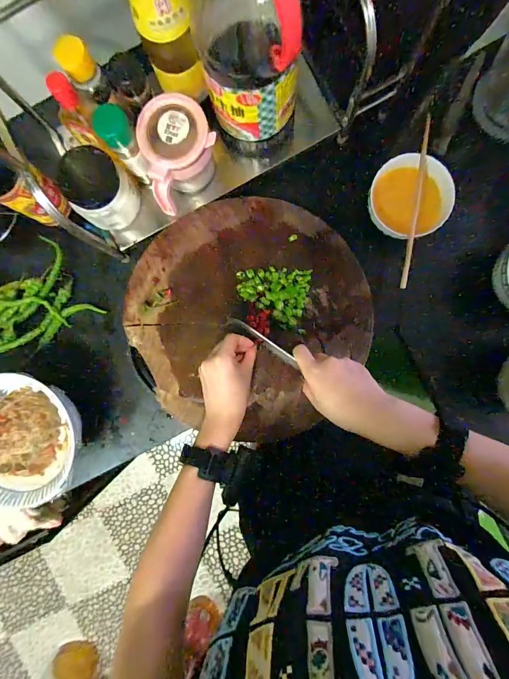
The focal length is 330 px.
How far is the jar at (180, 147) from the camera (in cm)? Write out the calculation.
Edge pixels: (163, 93), (193, 194)
True size ≈ 14.2 cm
Apparent size = √((193 − 163)² + (194 − 93)²) = 105 px
Distance from the camera = focal length × true size / apparent size = 330 × 14.2 / 105 = 44.6 cm
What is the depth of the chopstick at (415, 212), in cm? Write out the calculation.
Edge pixels: (430, 117), (403, 289)
True size ≈ 23.9 cm
Apparent size = √((430 − 403)² + (289 − 117)²) = 174 px
Distance from the camera = focal length × true size / apparent size = 330 × 23.9 / 174 = 45.3 cm
